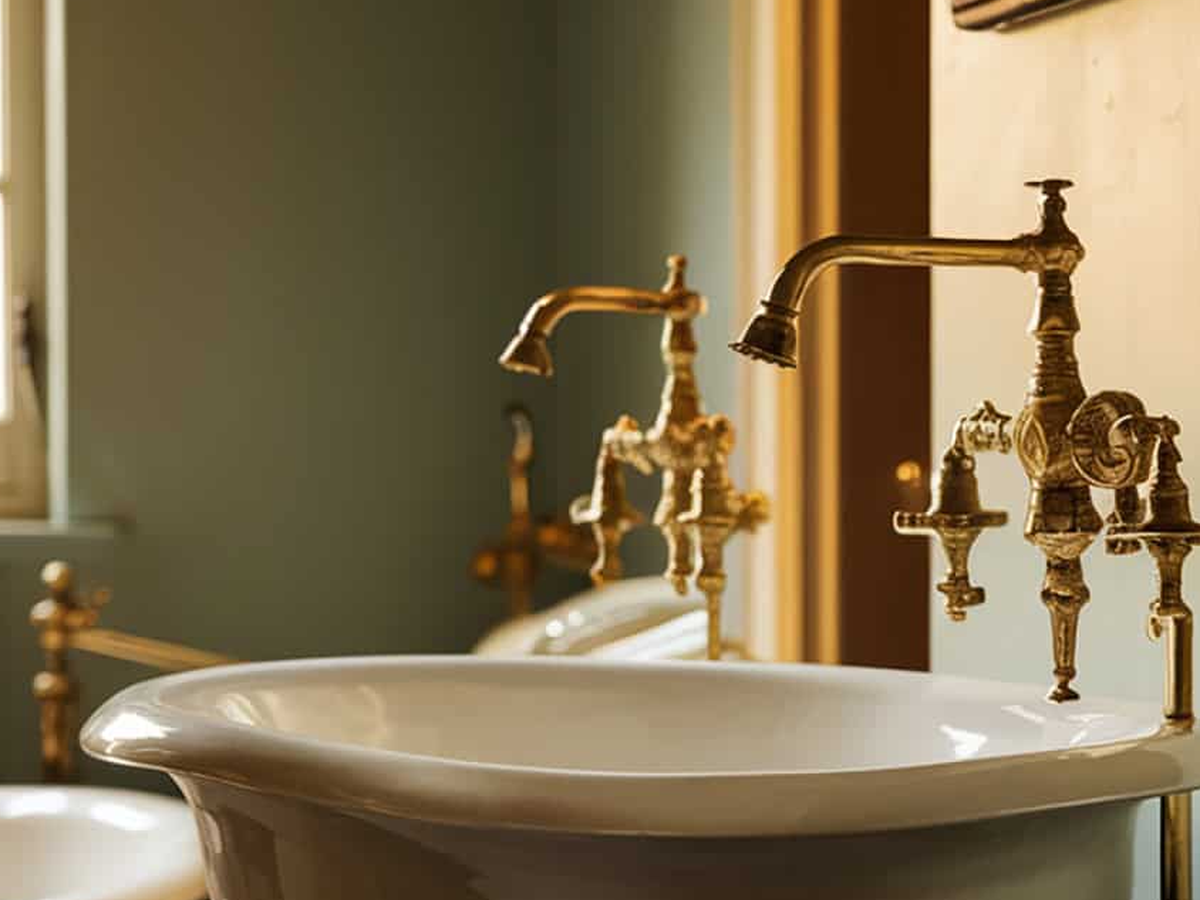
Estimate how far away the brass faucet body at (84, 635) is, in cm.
267.0
